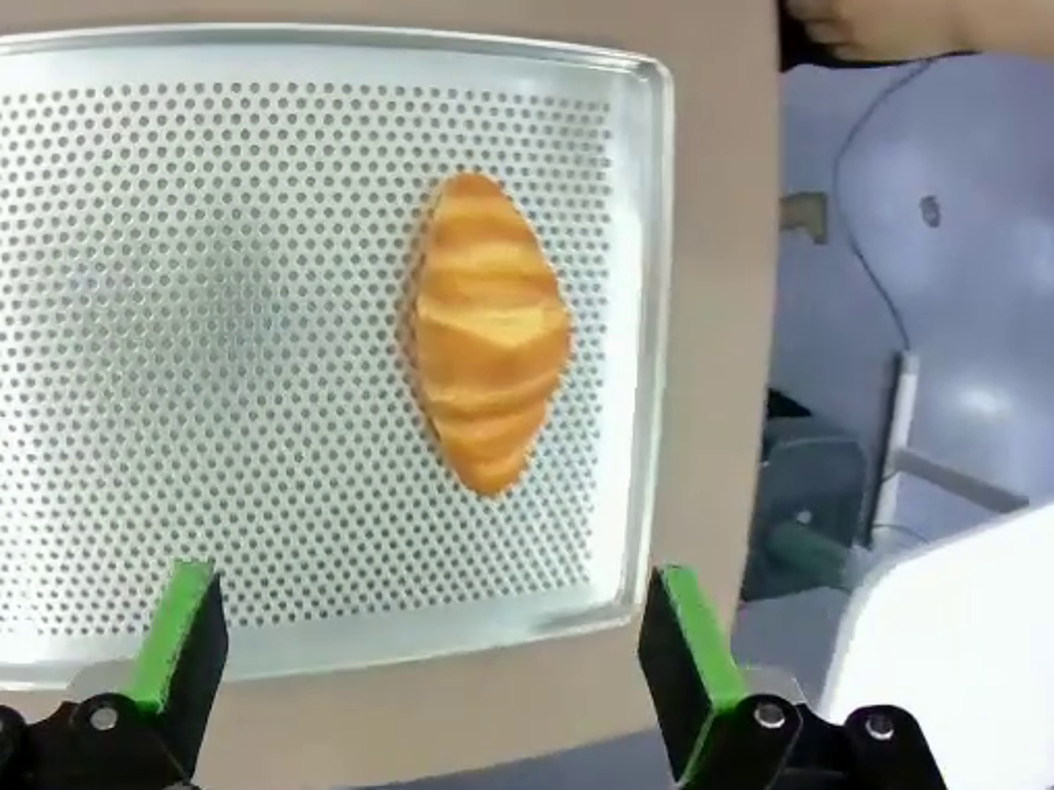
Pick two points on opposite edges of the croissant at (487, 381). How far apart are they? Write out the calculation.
Real span ≈ 14.3 cm
Endpoints: (487, 177), (487, 496)
Span in the image = 496 - 177 = 319 px
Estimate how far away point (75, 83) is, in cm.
28.6
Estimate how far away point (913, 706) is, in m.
0.547
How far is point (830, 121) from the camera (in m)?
1.423
